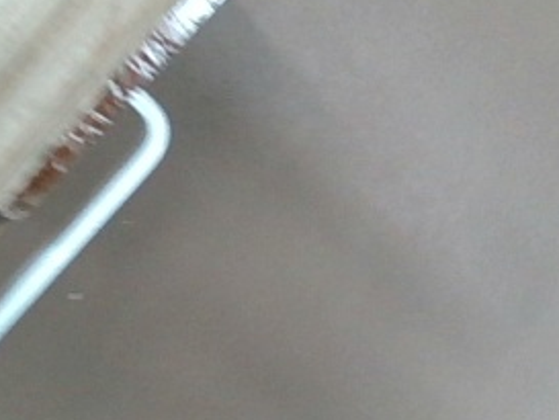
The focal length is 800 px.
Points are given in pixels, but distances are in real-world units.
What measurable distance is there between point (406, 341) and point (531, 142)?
158 mm

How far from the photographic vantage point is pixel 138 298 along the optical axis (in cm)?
48.0

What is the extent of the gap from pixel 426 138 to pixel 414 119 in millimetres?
16

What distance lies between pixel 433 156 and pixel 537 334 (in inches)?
6.68

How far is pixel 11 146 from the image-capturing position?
276mm

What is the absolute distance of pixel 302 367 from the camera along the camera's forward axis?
0.530 meters

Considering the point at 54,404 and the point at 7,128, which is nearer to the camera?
the point at 7,128

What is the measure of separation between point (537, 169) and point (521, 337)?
126 millimetres

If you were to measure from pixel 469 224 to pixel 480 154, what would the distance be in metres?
0.048

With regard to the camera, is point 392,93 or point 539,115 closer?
point 392,93

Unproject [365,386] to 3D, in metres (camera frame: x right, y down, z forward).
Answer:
(0.060, 0.123, 0.550)

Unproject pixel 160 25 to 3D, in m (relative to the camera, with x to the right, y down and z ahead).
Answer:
(-0.037, -0.057, 0.249)

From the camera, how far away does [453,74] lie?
1.653 ft

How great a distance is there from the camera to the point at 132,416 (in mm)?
501

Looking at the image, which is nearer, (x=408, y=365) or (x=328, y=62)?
(x=328, y=62)

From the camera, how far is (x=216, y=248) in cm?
48.7

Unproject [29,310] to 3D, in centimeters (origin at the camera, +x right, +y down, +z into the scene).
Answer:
(-14.7, 5.9, 46.1)

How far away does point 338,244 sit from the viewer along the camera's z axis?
1.681 feet

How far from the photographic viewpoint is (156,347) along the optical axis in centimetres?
49.3

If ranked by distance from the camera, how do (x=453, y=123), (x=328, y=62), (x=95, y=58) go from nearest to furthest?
1. (x=95, y=58)
2. (x=328, y=62)
3. (x=453, y=123)

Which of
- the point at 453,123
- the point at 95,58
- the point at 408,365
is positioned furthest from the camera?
the point at 408,365

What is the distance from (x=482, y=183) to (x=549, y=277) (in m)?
0.097

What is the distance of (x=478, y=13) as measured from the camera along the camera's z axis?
1.630 feet
